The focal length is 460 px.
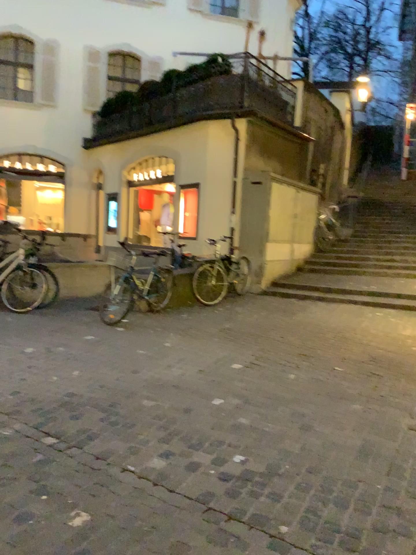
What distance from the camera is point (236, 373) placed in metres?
4.11

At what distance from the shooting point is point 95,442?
2801 millimetres

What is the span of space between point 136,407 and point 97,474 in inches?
34.6

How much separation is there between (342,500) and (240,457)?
0.62 meters

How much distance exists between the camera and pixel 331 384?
3896mm

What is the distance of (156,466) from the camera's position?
101 inches

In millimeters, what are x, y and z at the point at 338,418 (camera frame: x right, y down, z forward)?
(923, 1037, 3236)

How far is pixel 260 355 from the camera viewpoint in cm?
462

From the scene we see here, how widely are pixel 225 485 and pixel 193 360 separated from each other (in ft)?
6.77

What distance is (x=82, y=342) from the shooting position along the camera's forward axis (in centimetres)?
483

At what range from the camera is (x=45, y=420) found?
306 cm

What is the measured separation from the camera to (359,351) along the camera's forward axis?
4820 millimetres

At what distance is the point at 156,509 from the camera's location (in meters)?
2.19

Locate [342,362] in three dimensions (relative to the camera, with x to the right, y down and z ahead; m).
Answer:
(1.32, 0.88, 4.47)

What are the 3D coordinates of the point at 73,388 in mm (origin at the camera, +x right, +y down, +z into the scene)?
(-1058, 925, 3637)

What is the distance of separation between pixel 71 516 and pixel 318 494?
1.22m
